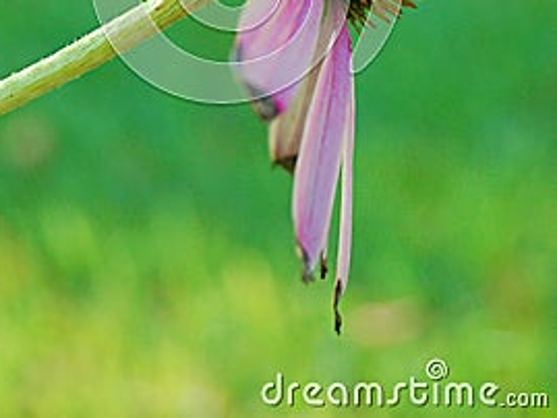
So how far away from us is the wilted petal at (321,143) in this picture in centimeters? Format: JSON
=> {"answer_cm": 29.1}
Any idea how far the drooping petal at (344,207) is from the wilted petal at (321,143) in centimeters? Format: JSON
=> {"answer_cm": 2.1}
